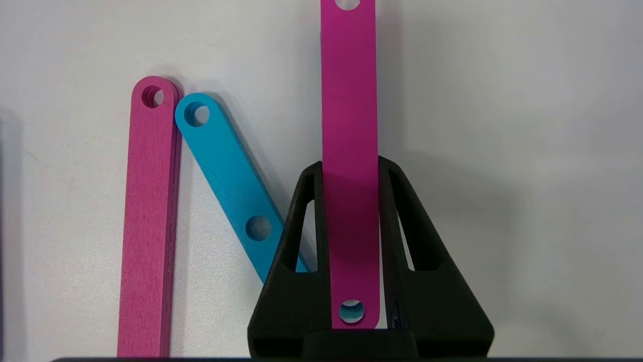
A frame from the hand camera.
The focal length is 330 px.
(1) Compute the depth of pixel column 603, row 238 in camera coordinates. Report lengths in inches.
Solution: around 4.9 inches
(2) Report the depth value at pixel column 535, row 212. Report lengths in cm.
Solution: around 12.6 centimeters
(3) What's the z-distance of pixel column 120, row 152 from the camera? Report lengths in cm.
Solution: around 13.6 centimeters
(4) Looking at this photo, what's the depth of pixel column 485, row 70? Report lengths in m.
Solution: around 0.127 meters
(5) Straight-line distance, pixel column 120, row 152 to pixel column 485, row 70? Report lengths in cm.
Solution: around 15.2 centimeters
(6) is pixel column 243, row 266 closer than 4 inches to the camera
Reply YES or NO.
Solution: NO
